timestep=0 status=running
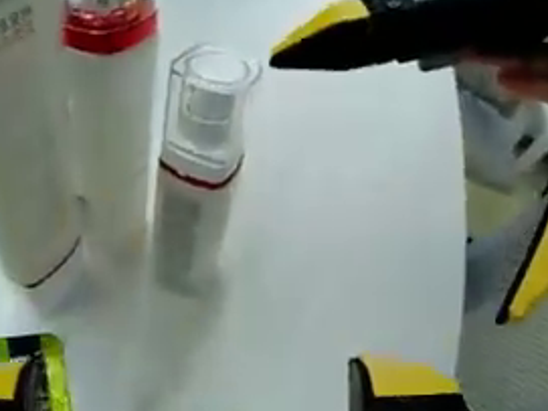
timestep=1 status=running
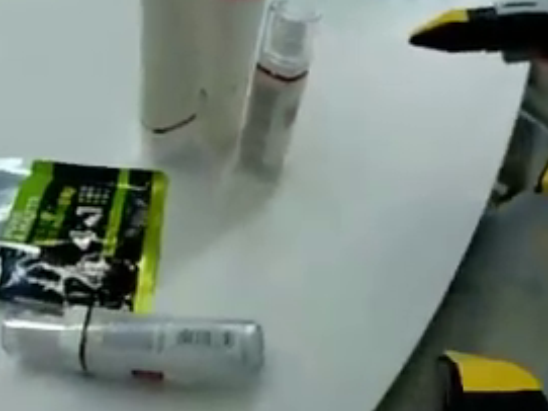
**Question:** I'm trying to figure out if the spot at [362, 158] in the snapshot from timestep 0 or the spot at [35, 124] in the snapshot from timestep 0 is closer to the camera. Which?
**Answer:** The spot at [35, 124] in the snapshot from timestep 0

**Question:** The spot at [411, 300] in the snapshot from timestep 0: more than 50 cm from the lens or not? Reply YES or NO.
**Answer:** NO

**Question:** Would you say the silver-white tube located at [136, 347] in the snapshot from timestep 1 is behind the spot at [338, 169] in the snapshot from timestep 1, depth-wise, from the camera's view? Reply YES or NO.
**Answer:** NO

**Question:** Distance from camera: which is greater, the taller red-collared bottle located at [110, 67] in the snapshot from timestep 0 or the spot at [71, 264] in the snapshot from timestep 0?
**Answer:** The spot at [71, 264] in the snapshot from timestep 0

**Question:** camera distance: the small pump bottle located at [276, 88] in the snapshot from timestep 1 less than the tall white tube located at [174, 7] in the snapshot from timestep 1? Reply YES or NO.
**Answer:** NO

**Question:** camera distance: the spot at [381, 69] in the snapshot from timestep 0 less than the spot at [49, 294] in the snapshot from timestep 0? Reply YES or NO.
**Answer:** NO

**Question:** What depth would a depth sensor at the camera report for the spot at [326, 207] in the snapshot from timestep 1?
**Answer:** About 30.3 cm

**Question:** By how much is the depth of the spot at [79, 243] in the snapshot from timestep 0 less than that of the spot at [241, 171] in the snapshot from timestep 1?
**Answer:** 12.8 cm

